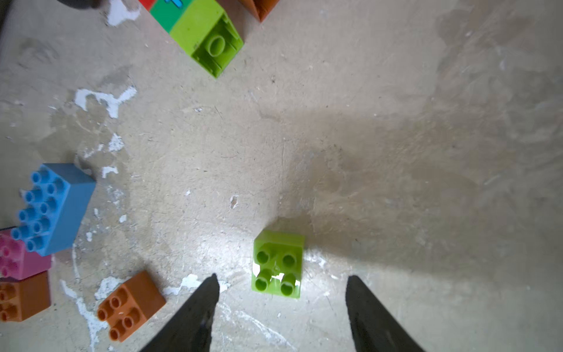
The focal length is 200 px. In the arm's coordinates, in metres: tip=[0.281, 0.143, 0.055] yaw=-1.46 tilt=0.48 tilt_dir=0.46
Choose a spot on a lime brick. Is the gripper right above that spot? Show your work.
Lime brick: at (278, 247)
Going straight down, the gripper lands at: (288, 264)
Error right in the picture ≈ -0.006 m
Error up in the picture ≈ 0.008 m
Picture right, in the arm's axes = (cos(yaw), sin(yaw)) = (cos(-1.46), sin(-1.46)) = (0.111, -0.994)
Picture up, in the arm's axes = (-sin(yaw), cos(yaw)) = (0.994, 0.111)
Move = error right · picture right + error up · picture up = -0.006 · (0.111, -0.994) + 0.008 · (0.994, 0.111) = (0.007, 0.007) m
New position = tip + move = (0.281, 0.143) + (0.007, 0.007) = (0.288, 0.150) m
Length of the move = √(0.007² + 0.007²) = 0.010 m
Lined up (within 0.02 m)? 0.010 < 0.02, so yes
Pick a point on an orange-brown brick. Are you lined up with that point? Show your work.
Orange-brown brick: at (135, 301)
Going straight down, the gripper lands at: (288, 264)
Error right in the picture ≈ -0.115 m
Error up in the picture ≈ -0.039 m
Picture right, in the arm's axes = (cos(yaw), sin(yaw)) = (cos(-1.46), sin(-1.46)) = (0.111, -0.994)
Picture up, in the arm's axes = (-sin(yaw), cos(yaw)) = (0.994, 0.111)
Move = error right · picture right + error up · picture up = -0.115 · (0.111, -0.994) + (-0.039) · (0.994, 0.111) = (-0.052, 0.110) m
New position = tip + move = (0.281, 0.143) + (-0.052, 0.110) = (0.229, 0.253) m
Length of the move = √((-0.052)² + 0.110²) = 0.122 m
Lined up (within 0.02 m)? 0.122 ≥ 0.02, so no
